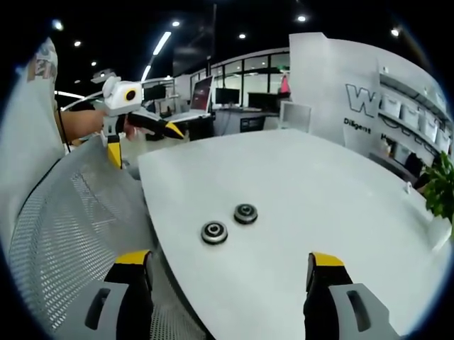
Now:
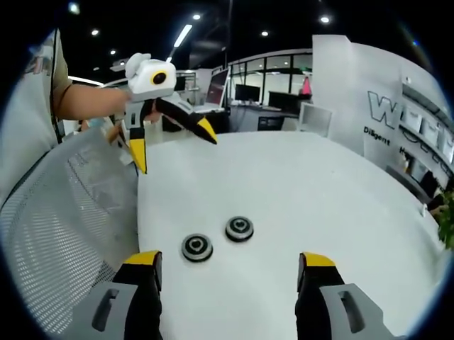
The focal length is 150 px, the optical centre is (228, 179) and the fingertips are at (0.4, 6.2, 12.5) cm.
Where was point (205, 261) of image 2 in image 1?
[222, 242]
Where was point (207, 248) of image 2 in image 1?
[223, 231]
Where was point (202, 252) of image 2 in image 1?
[219, 235]
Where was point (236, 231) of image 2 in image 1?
[244, 215]
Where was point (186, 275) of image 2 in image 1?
[208, 257]
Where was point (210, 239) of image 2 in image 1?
[224, 223]
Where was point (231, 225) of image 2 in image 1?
[239, 211]
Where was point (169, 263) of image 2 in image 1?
[191, 248]
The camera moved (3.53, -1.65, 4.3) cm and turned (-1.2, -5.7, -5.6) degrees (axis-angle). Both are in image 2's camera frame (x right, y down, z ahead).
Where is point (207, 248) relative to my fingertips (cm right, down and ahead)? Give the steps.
Match in image 1: (223, 231)
Lens distortion: small
Without the rotation = (223, 231) rotated by (1.2, 5.7, 5.6) degrees = (233, 228)
Parallax in x = 233 − 207 = 26 px
Pixels from centre = 233 − 228 = 5 px
Depth = (focal length × move right − pixels from centre × move ahead) ÷ parallax = (150 × 3.53 − 5 × 4.3) ÷ 26 = (529.5 − 21.5) ÷ 26 = 508 ÷ 26 = 19.5 cm
Right of the camera ≈ -3.0 cm
Down from the camera ≈ 9.8 cm
From the fingertips = (right, down, depth) − fingertips = (-3.0, 9.8, 19.5) − (0.4, 6.2, 12.5) = (-3.4, 3.6, 7.0) cm
Between the fingers? no
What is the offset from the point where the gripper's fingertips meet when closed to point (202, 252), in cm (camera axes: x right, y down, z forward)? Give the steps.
Match in image 1: (219, 235)
Lens distortion: too large to triangulate
Estimated depth ≈ 18.0 cm
Right of the camera ≈ -3.5 cm
Down from the camera ≈ 9.6 cm
From the fingertips = (right, down, depth) − fingertips = (-3.5, 9.6, 18.0) − (0.4, 6.2, 12.5) = (-3.9, 3.4, 5.5) cm
Between the fingers? no
